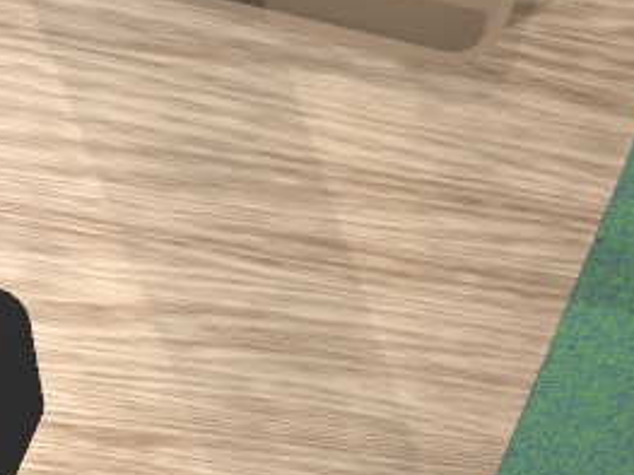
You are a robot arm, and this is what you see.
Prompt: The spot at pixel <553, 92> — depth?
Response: Approximately 13.8 inches

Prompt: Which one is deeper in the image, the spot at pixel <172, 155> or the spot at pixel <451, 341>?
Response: The spot at pixel <451, 341>

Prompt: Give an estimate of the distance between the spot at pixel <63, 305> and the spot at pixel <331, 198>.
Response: Approximately 5.5 inches

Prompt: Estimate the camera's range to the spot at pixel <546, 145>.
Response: Approximately 14.3 inches

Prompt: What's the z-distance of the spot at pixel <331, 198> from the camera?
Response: Approximately 14.7 inches

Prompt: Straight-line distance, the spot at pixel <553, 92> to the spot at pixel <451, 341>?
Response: Approximately 5.4 inches

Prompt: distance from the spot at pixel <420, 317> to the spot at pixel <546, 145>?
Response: Approximately 4.2 inches

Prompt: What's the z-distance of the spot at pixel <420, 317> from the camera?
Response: Approximately 16.2 inches

